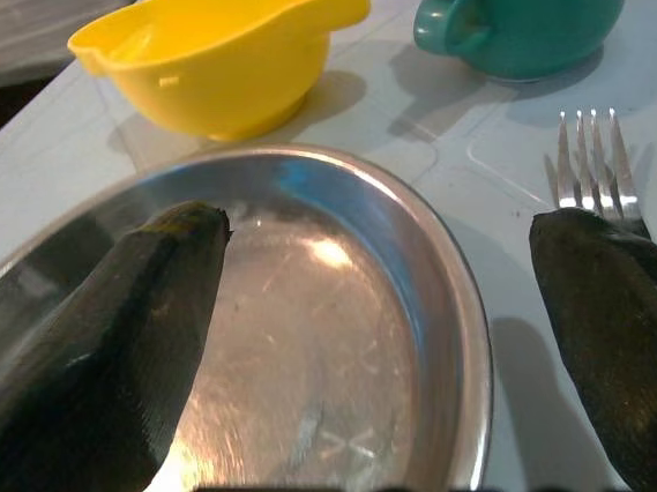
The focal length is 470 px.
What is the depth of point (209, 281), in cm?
8.6
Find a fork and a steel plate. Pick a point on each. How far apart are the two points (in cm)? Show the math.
Fork: at (602, 192), depth ≈ 14.3 cm
Steel plate: at (345, 371), depth ≈ 12.5 cm
Difference across the image ≈ 9.2 cm
Depth difference = 14.3 - 12.5 = 1.8 cm
Straight-line distance = sqrt(difference across the image^2 + depth difference^2) = sqrt(9.2^2 + 1.8^2) = 9.4 cm
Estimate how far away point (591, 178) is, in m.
0.15
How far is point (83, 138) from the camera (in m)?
0.28
